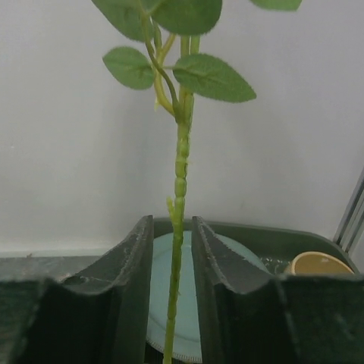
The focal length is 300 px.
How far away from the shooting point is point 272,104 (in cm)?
44.0

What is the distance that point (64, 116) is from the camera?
1.385ft

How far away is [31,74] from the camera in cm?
39.0

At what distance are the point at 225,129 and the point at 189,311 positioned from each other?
10.51 inches

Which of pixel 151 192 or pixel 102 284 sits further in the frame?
pixel 151 192

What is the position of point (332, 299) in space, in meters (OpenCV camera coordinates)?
(0.017, 0.013, 0.033)

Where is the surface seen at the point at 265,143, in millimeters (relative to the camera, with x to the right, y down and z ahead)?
(132, -62, 473)

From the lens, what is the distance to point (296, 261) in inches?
16.25

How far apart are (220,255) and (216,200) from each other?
1.414 ft

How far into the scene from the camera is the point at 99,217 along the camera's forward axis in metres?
0.519

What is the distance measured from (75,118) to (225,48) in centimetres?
23.1

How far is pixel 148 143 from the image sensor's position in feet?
1.494

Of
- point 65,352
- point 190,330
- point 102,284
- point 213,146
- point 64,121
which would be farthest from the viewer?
point 213,146

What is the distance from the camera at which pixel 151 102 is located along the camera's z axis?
0.423m

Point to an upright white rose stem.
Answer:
[179, 163]

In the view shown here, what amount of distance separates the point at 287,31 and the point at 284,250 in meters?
0.340

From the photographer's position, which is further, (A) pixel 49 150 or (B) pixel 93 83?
(A) pixel 49 150

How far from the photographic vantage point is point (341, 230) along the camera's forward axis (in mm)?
582
